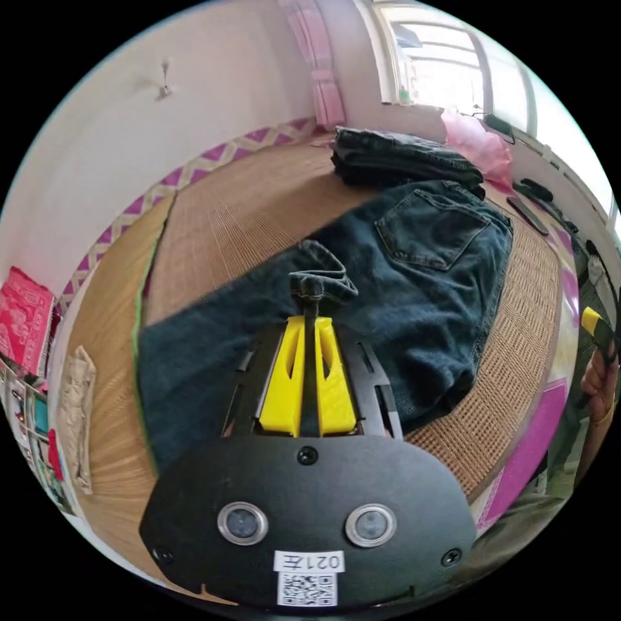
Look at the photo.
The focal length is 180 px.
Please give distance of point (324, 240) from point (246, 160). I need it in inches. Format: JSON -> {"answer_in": 58.9}
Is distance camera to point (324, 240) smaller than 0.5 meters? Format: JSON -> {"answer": true}
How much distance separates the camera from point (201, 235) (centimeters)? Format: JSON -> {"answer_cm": 47.9}
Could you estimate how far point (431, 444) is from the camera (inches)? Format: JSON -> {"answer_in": 5.7}
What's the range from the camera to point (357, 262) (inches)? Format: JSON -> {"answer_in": 10.1}
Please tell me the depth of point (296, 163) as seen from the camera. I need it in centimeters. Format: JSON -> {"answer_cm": 72.3}
